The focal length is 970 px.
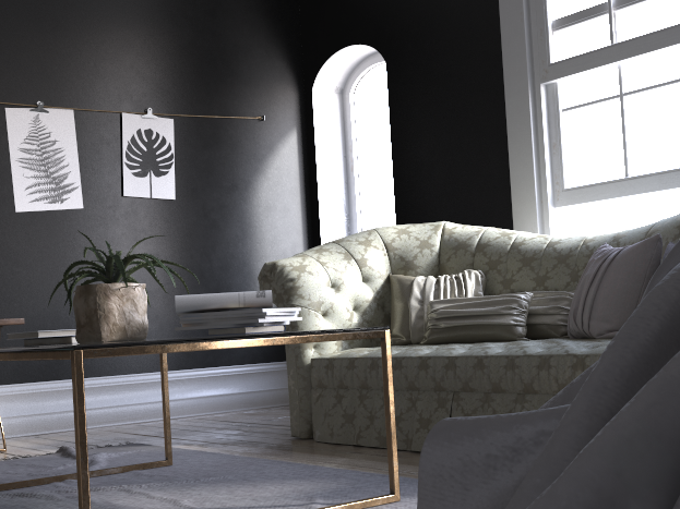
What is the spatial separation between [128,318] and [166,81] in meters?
3.92

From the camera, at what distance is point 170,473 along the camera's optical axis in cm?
390

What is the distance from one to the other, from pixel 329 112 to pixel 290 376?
10.3 ft

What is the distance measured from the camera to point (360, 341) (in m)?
5.17

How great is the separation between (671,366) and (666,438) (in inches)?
1.8

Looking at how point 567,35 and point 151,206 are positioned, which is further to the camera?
point 151,206

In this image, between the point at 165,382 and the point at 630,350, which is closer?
the point at 630,350

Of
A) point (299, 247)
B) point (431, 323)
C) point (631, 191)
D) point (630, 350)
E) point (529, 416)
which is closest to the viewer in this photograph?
point (630, 350)

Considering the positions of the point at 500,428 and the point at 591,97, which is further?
the point at 591,97

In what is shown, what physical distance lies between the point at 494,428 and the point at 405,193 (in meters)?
6.08

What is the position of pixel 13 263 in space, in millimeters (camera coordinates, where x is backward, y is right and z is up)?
(-5917, -2035, -52)

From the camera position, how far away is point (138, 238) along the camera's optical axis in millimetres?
6504

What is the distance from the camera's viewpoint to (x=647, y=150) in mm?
5304

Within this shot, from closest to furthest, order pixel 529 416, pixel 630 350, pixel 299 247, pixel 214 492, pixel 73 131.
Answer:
pixel 630 350 → pixel 529 416 → pixel 214 492 → pixel 73 131 → pixel 299 247

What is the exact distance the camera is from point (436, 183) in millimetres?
6515

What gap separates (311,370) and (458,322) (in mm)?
782

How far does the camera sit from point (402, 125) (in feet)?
22.2

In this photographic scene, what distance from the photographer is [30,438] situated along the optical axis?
567 cm

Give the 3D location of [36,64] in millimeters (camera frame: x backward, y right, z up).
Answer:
(-6152, -1946, 1219)

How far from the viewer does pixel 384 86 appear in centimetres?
739

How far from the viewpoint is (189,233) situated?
677 cm

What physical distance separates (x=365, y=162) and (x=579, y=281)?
325 cm

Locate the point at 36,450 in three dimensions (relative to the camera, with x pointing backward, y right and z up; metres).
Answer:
(-5.01, -1.61, -1.04)
